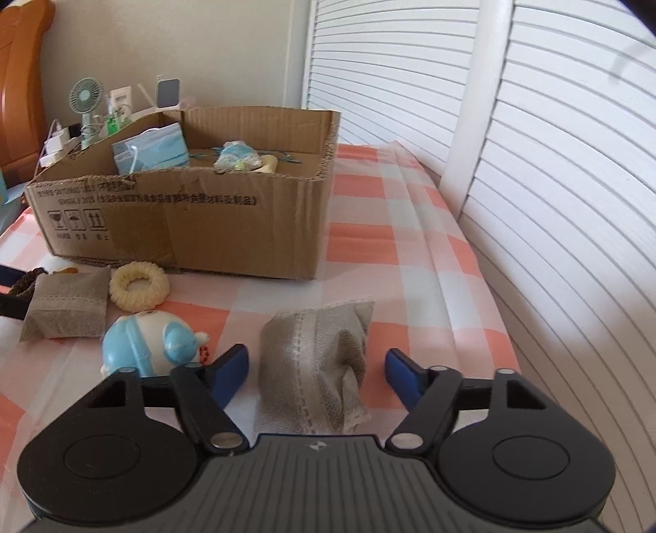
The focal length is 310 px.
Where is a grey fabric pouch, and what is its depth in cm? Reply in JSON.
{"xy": [313, 350], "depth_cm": 13.4}
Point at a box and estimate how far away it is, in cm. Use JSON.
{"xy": [194, 217], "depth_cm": 17.0}
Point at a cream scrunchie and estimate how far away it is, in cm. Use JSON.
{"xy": [144, 298], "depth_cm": 16.9}
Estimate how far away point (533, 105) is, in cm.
20.4
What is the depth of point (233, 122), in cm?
34.6
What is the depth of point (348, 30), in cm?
53.4
